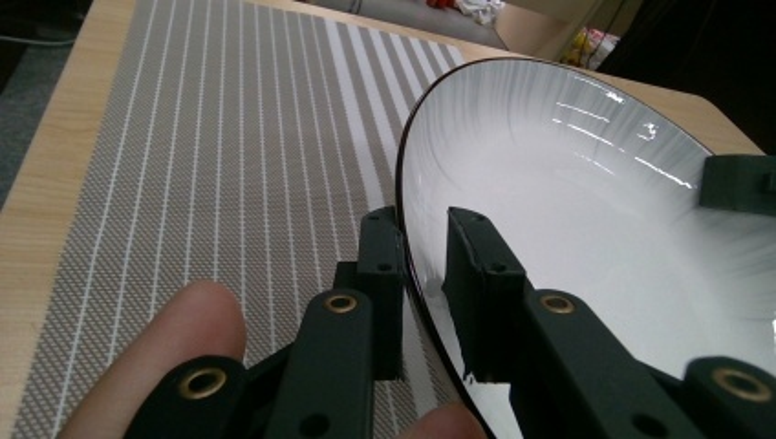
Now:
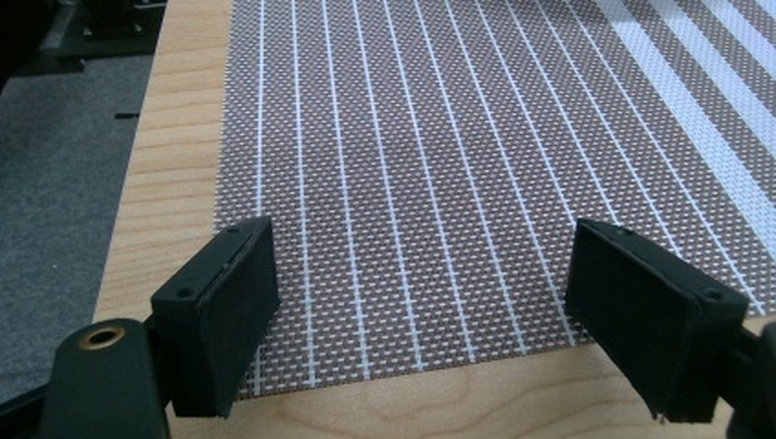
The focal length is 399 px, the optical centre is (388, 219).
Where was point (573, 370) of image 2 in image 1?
out of view
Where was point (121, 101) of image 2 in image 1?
out of view
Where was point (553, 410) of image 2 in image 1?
out of view
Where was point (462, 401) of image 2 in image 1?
out of view
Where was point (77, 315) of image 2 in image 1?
out of view
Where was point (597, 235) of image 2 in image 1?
on the gripper
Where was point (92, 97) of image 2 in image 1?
out of view
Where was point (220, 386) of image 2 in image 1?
on the gripper
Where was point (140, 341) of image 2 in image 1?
on the gripper
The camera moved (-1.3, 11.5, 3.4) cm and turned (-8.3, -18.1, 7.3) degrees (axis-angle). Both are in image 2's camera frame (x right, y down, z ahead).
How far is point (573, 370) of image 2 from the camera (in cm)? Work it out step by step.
Match in image 1: out of view, so can't triangulate
Estimated depth ≈ 9.4 cm
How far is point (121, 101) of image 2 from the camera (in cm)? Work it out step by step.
Match in image 1: out of view, so can't triangulate
Estimated depth ≈ 97.5 cm
